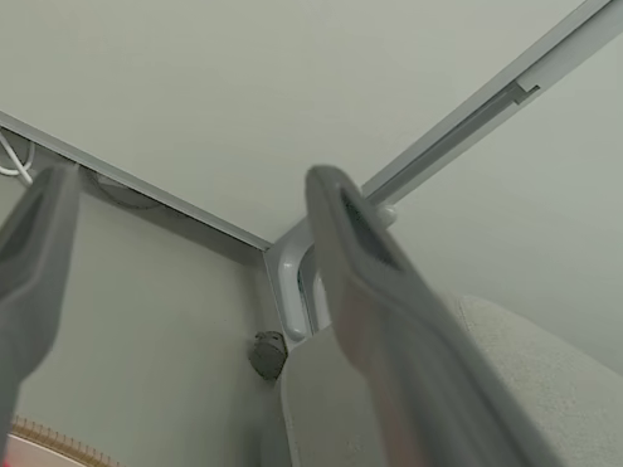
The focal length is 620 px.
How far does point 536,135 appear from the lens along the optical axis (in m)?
0.894

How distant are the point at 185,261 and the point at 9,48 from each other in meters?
0.408

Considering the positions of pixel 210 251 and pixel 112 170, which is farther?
pixel 210 251

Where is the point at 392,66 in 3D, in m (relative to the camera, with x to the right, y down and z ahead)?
(0.101, -0.208, 0.761)

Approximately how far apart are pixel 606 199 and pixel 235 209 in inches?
22.51

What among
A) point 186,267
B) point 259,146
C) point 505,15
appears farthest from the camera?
point 186,267

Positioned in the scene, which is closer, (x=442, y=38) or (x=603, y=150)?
(x=442, y=38)

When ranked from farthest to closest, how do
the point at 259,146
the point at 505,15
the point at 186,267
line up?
the point at 186,267 → the point at 259,146 → the point at 505,15

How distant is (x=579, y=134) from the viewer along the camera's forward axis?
0.903m

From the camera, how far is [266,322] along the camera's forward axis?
972mm

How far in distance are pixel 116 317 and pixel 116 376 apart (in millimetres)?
79

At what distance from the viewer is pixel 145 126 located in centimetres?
75.6

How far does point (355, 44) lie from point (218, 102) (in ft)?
0.597

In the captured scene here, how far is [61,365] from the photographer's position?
25.94 inches

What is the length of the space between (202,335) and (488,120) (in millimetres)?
489

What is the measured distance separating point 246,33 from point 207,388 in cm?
44.8

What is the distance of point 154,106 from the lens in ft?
2.411

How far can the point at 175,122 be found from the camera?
2.492 ft

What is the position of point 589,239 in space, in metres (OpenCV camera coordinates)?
(0.451, 0.005, 1.087)

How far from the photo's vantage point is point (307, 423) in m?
0.675

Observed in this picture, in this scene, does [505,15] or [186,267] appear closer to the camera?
[505,15]

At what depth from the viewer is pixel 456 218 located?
3.280 ft

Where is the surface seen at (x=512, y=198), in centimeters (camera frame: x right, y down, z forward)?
(30.2, -5.7, 98.2)
